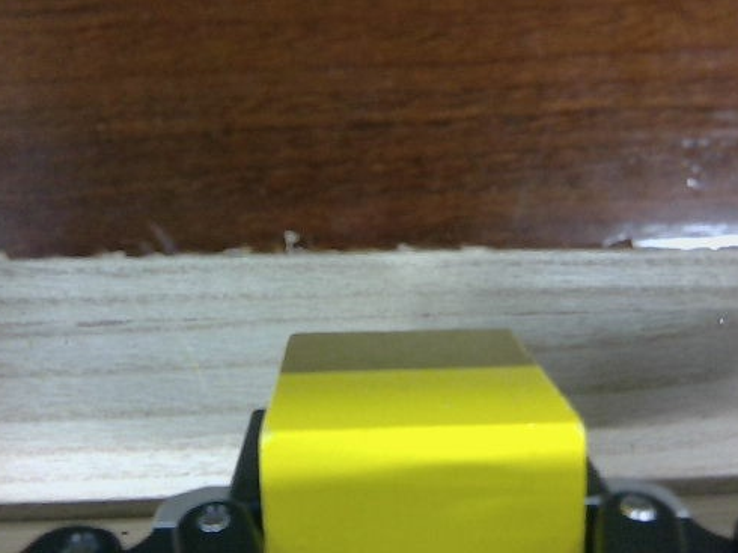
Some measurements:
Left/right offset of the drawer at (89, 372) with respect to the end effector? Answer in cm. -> left by 8.8 cm
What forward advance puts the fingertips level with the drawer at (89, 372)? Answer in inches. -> 1.7 in
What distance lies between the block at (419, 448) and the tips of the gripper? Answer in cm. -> 5.0 cm
